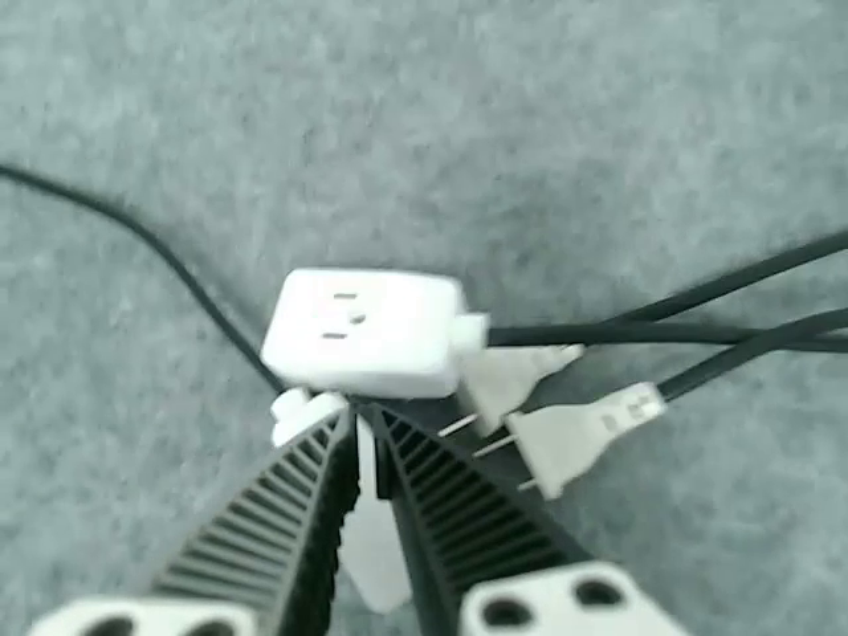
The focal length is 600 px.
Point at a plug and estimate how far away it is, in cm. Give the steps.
Position in the image: (363, 331)
Opposite edges: (270, 323), (485, 343)
Span in pixels = sqrt((485 - 270)^2 + (343 - 323)^2) = 216 px
Physical span: about 5.6 cm
Depth = focal length * physical span / span in pixels = 600 * 5.6 / 216 = 15.6 cm
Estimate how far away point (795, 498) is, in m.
0.164
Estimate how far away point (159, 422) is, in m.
0.167
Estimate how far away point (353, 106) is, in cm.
20.7
